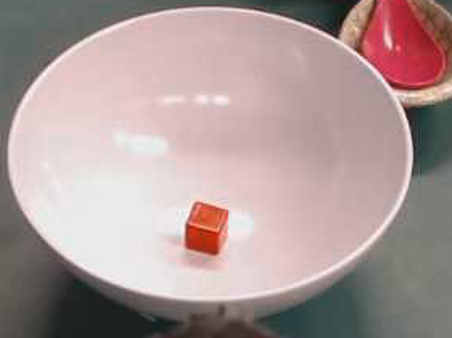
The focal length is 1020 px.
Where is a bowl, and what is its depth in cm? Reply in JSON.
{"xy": [86, 105], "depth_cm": 41.9}
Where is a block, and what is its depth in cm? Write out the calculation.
Location: (205, 227)
Edges: (200, 252), (213, 205)
Size in pixels = √((213 - 200)² + (252 - 205)²) = 49 px
Real size ≈ 2.0 cm
Distance from the camera = focal length × real size / size in pixels = 1020 × 2.0 / 49 = 41.6 cm
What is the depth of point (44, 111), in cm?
39.9
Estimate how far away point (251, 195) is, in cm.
44.0
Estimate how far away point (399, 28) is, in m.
0.486
